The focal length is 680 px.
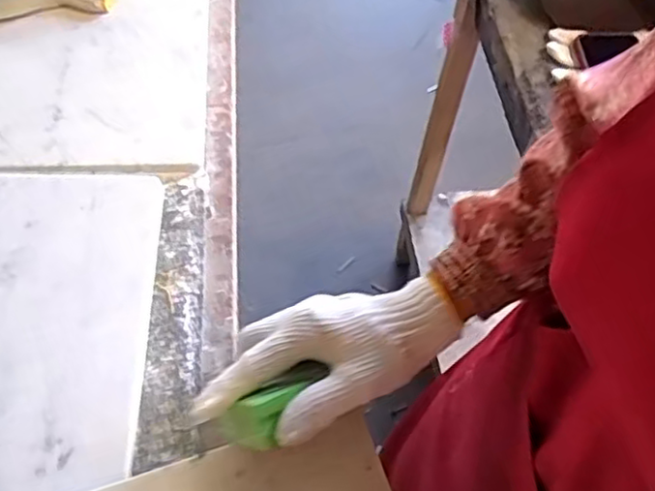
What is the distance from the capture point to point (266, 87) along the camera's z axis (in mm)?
1808

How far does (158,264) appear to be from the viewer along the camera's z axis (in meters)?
0.512

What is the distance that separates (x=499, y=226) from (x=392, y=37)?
172.9cm

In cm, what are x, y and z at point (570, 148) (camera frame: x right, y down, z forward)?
(14.2, -5.6, 39.0)

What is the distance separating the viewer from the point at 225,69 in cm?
64.2

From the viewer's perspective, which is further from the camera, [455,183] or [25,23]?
[455,183]

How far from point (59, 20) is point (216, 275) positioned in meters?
0.299

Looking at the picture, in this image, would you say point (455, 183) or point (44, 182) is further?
point (455, 183)

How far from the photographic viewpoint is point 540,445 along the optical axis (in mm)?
366

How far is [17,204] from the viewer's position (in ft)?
1.725

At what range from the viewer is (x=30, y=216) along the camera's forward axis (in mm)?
523

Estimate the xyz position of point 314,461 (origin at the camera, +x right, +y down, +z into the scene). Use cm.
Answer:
(-0.7, 13.4, 41.5)

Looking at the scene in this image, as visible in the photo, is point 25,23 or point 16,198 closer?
point 16,198

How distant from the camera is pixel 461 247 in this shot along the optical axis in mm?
419

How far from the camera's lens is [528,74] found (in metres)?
0.734

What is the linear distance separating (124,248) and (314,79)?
143.0 centimetres

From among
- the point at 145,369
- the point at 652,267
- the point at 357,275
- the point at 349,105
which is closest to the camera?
the point at 652,267

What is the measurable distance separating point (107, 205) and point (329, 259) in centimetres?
97.2

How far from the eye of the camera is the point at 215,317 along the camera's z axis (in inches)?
19.61

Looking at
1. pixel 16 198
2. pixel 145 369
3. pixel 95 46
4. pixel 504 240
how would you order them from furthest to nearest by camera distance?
pixel 95 46, pixel 16 198, pixel 145 369, pixel 504 240

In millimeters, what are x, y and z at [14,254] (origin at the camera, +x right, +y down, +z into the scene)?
(-224, 7, 504)

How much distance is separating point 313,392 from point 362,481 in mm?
71

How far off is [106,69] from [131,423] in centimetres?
32.6
